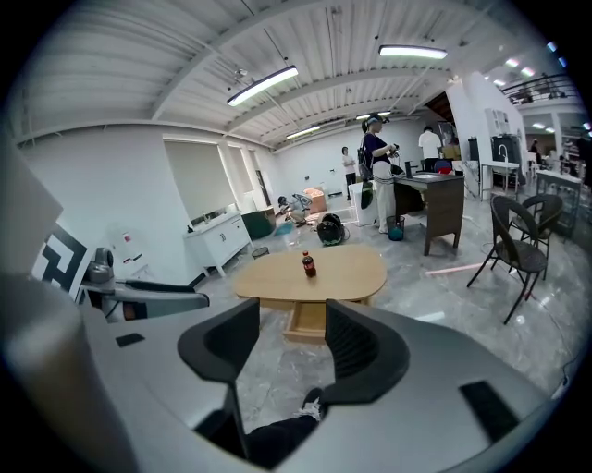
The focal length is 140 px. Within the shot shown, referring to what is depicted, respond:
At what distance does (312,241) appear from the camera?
231.3cm

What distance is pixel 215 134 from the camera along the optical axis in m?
2.733

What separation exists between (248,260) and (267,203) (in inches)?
126.54

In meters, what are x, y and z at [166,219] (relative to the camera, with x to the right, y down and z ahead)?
(-1.886, -0.206, 1.665)

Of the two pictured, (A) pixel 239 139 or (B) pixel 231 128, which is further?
(A) pixel 239 139

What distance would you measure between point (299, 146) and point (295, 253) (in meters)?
5.416

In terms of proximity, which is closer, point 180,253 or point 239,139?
point 180,253

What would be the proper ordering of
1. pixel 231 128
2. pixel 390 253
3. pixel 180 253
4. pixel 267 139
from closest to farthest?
pixel 390 253 → pixel 180 253 → pixel 231 128 → pixel 267 139

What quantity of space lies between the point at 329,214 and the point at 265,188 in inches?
145.44

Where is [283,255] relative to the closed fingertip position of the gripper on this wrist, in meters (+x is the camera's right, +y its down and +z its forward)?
(-0.073, 0.132, 1.037)

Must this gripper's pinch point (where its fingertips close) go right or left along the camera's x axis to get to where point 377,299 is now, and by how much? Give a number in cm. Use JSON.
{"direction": "right", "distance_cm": 68.0}

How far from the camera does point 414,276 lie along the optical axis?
984mm

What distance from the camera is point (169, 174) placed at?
1737 millimetres

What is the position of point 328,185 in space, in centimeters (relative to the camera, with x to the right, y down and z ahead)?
(146.6, -197.4, 546.8)

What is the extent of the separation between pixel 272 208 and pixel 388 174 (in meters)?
2.828

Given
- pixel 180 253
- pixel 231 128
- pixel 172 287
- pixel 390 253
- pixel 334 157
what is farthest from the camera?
pixel 334 157

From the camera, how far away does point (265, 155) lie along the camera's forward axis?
5081 mm

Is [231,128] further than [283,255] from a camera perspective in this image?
Yes

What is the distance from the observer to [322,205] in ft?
12.538

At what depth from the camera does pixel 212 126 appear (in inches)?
94.90

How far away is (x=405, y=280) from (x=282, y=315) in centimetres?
112.4

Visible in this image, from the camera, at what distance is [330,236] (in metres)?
1.861

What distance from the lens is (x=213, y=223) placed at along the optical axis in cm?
197.7

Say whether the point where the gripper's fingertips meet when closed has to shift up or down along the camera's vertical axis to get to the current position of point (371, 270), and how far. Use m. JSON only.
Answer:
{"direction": "down", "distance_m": 0.147}

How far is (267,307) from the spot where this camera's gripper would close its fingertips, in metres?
0.829

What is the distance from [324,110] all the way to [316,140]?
142.7cm

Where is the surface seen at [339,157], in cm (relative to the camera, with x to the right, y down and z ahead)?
(181.2, -293.5, 487.0)
